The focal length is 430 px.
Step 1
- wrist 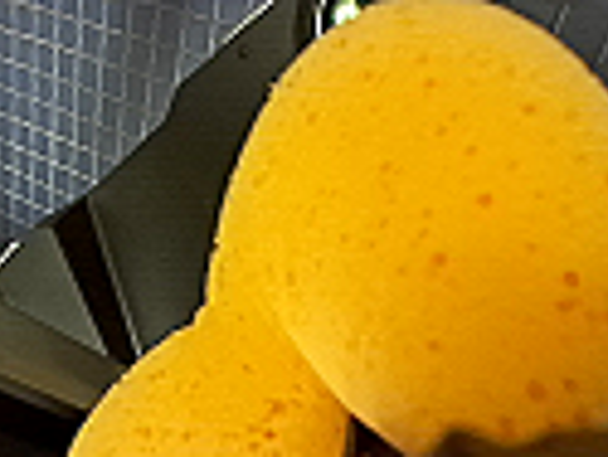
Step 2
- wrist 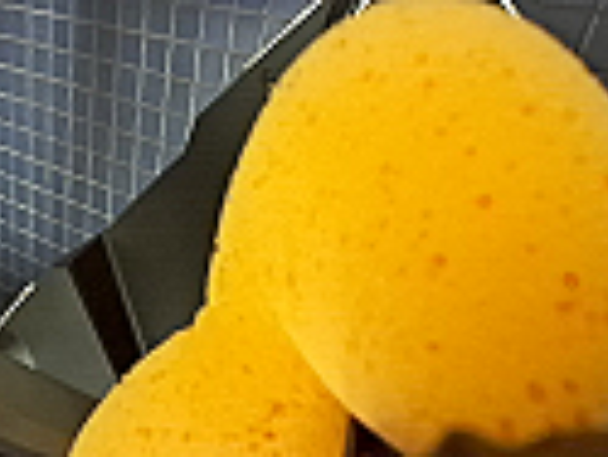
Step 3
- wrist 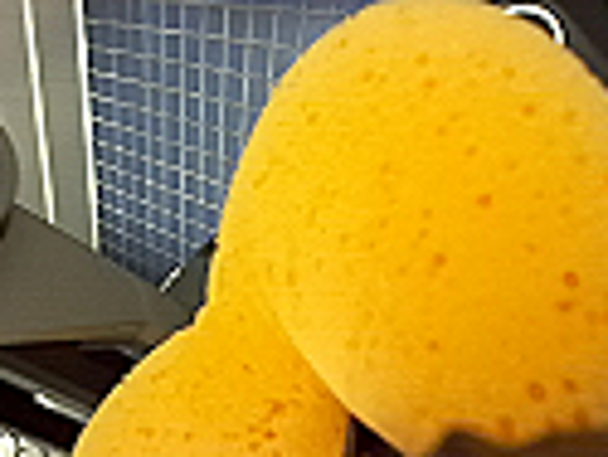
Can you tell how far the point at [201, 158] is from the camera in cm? 85.6 cm
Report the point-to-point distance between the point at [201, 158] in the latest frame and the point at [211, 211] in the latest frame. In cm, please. 10.9 cm
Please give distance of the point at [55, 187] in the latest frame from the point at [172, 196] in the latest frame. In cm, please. 33.2 cm
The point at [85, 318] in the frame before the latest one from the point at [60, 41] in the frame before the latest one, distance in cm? 55.3 cm
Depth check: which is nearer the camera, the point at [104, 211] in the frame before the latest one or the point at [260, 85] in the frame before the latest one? The point at [260, 85] in the frame before the latest one
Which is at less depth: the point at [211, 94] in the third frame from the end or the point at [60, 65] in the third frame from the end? The point at [211, 94] in the third frame from the end
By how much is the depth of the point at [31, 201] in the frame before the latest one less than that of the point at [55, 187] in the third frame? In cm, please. 18.3 cm
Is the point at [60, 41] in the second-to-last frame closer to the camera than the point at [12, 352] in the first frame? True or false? False
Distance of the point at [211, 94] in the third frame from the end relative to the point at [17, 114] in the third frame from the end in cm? 71.4 cm
